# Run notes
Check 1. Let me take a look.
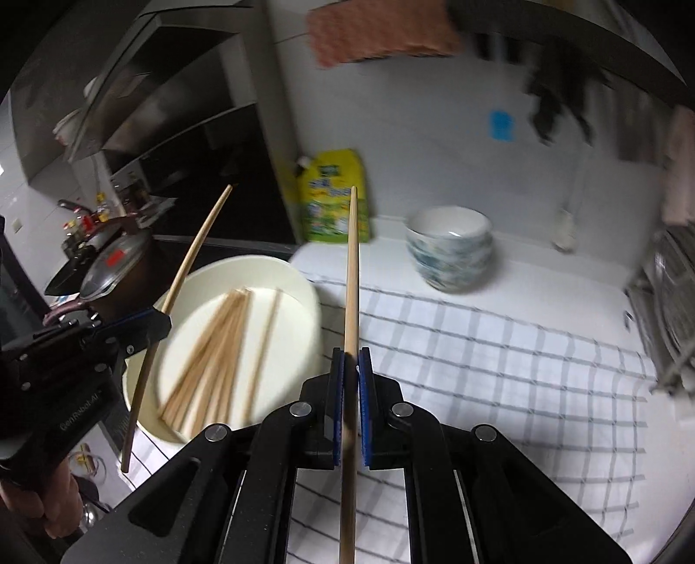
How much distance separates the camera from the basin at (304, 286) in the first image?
0.329 m
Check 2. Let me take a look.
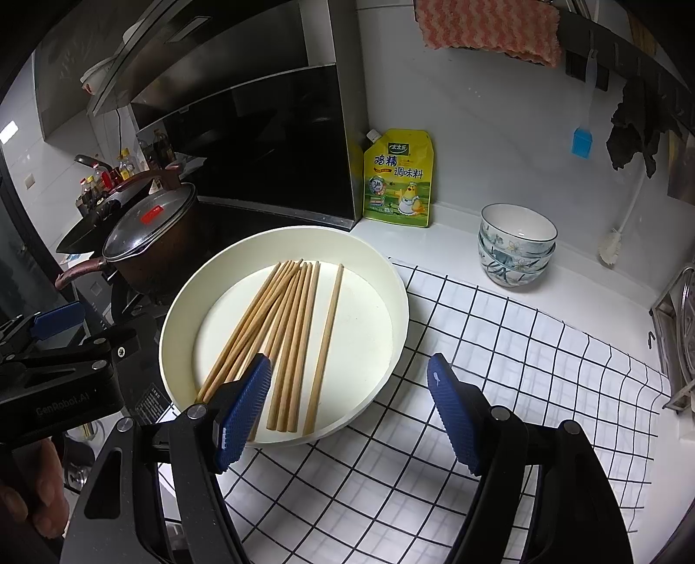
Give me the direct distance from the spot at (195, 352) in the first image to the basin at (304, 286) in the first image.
0.188 m
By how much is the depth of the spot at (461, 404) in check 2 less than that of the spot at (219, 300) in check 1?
0.325 m
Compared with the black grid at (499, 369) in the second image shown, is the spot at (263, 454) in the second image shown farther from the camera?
No
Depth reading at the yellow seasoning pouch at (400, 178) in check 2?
0.430 m
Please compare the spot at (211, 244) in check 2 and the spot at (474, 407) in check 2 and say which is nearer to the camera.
The spot at (474, 407) in check 2
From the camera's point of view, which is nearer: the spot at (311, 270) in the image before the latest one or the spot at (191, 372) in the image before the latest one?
The spot at (191, 372) in the image before the latest one
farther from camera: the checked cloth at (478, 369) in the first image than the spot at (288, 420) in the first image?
Yes
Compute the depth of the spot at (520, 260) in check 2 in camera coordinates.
0.290 m
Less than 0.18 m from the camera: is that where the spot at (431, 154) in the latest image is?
No
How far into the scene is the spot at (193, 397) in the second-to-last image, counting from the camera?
0.282 m
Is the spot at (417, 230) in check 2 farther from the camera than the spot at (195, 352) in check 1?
Yes
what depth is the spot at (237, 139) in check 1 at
0.371 m
